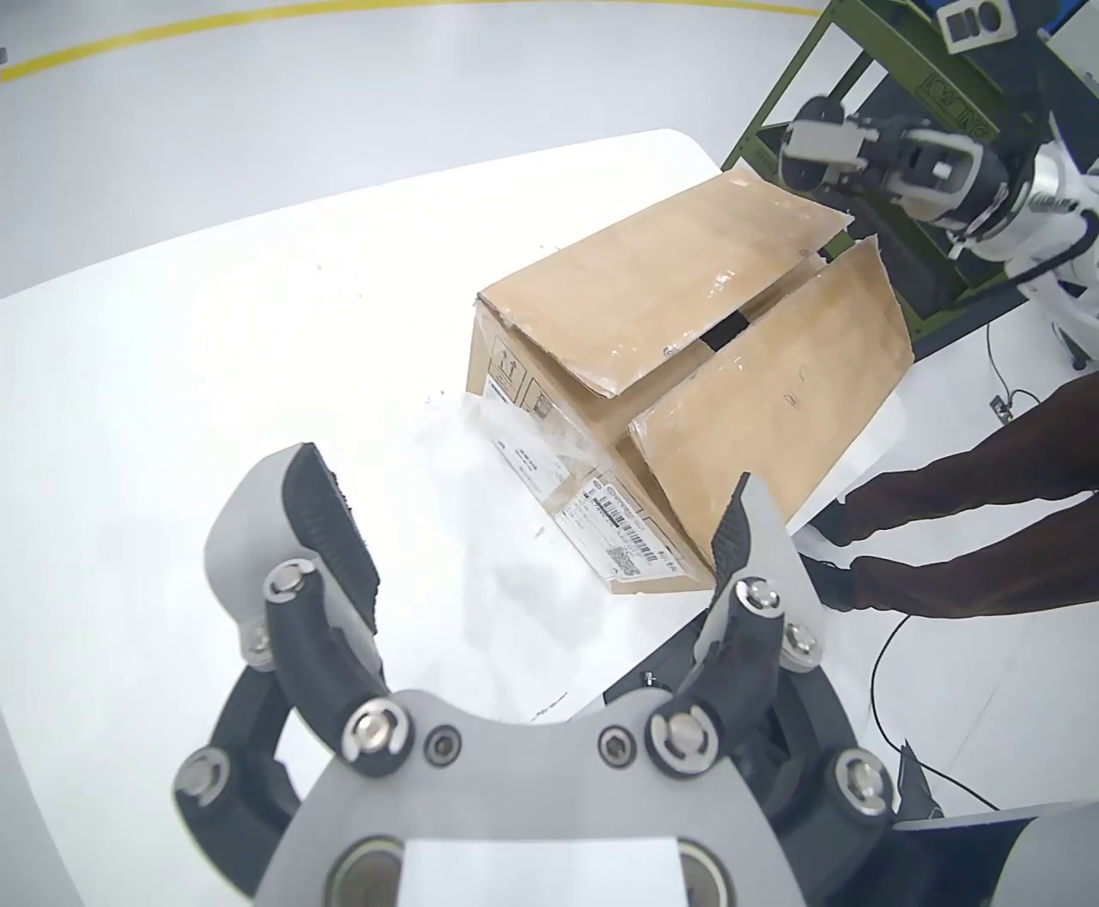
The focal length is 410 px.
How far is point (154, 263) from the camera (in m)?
0.382
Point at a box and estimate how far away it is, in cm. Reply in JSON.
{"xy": [631, 426], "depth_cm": 24.5}
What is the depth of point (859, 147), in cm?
24.2
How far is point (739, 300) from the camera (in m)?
0.286
